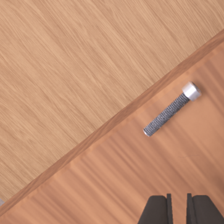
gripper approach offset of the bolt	45 mm
